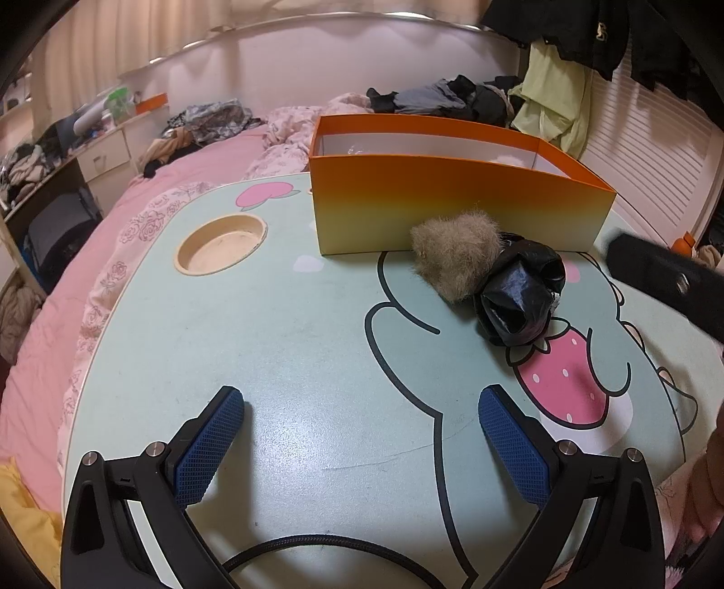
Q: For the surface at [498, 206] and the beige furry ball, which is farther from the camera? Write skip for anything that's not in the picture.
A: surface at [498, 206]
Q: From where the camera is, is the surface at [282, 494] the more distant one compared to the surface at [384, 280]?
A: no
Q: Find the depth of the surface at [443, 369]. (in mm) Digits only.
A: 122
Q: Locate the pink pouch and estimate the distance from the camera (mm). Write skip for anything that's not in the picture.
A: skip
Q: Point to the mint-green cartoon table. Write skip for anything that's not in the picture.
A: [281, 344]
